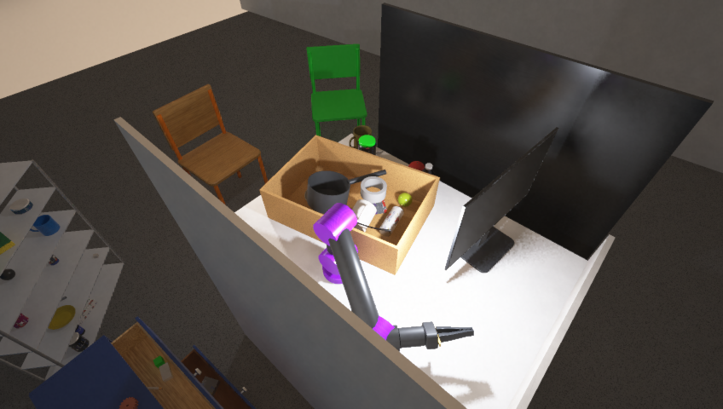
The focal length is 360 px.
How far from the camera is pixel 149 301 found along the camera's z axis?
230.3cm

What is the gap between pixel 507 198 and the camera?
1268mm

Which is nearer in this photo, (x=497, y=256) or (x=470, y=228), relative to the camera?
(x=470, y=228)

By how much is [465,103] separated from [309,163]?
763mm

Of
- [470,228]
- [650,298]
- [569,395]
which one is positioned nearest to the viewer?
[470,228]

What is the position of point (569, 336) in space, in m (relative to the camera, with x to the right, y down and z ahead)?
(1.220, 0.779, 2.119)

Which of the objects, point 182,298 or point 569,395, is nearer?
point 569,395

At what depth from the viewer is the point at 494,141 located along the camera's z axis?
5.399 ft

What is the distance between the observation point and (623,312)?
2.218m

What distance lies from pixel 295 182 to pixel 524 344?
1092 millimetres

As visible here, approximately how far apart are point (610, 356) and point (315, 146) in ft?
6.600

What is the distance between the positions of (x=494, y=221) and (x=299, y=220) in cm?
74.3

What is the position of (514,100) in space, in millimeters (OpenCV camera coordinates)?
(626, -424, 1474)

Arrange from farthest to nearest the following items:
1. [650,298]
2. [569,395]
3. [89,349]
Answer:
1. [650,298]
2. [569,395]
3. [89,349]

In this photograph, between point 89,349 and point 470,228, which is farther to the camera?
point 89,349

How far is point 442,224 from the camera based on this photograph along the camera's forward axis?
1.508m

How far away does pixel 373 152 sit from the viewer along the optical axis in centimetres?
169.5

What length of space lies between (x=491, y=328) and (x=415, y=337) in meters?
0.331

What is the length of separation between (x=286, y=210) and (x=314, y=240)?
0.552 feet

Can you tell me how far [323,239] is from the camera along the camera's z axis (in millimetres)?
1164

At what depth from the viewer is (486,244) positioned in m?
1.426

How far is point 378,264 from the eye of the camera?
1.349 metres

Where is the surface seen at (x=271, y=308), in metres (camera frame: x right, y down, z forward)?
(-0.259, 0.298, 1.036)
